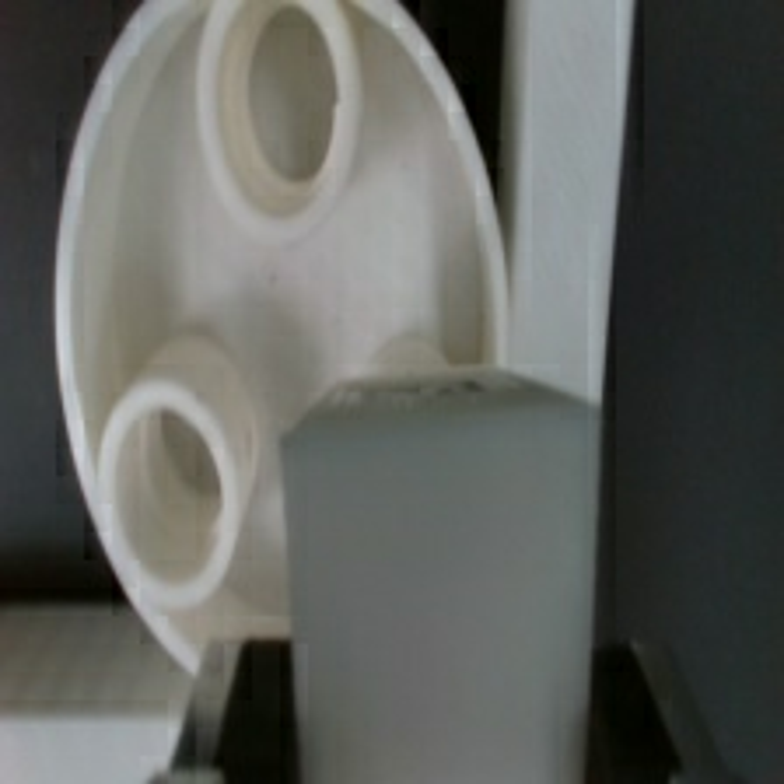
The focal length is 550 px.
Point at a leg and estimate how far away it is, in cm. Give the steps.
Location: (435, 561)
Opposite edges: (292, 577), (593, 577)
Apparent size = 593 - 292 = 301 px
Physical size ≈ 3.9 cm
Depth = focal length * physical size / apparent size = 550 * 3.9 / 301 = 7.1 cm
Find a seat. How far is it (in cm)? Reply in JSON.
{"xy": [393, 274], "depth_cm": 14.2}
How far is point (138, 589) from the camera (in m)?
0.137
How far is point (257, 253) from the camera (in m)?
0.142
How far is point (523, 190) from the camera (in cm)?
11.5
